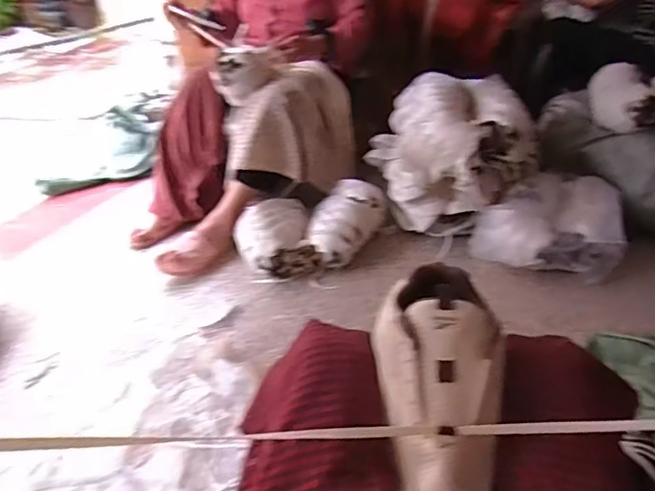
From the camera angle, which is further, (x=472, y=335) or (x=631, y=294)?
(x=631, y=294)

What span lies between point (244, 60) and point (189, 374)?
31.55 inches

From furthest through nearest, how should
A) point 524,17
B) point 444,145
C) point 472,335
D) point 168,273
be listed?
1. point 524,17
2. point 168,273
3. point 444,145
4. point 472,335

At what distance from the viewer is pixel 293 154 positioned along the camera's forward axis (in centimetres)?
138.4

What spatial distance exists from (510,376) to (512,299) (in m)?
0.832

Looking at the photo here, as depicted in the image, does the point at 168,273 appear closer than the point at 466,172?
No

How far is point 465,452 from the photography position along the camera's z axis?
1.404 ft

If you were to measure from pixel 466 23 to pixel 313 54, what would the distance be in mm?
691

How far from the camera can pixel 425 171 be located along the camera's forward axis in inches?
49.41

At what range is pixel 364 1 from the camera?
1.431m

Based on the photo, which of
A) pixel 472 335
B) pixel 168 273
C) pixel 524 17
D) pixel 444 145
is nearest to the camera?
pixel 472 335

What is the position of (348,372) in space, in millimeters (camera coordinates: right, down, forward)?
(21, 118, 469)

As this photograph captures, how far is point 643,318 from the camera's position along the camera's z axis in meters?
1.425

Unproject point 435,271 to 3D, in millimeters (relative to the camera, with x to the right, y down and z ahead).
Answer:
(108, 26, 491)

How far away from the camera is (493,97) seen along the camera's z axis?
125.6 centimetres

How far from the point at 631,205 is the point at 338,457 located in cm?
124.5

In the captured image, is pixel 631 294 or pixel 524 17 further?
pixel 524 17

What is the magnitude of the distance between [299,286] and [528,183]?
64.2 cm

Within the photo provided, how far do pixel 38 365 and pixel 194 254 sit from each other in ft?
1.335

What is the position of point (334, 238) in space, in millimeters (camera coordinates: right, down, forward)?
(22, -17, 1278)

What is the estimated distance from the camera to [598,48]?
1.628 metres

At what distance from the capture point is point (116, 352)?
112.7 cm

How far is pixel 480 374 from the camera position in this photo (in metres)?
0.432
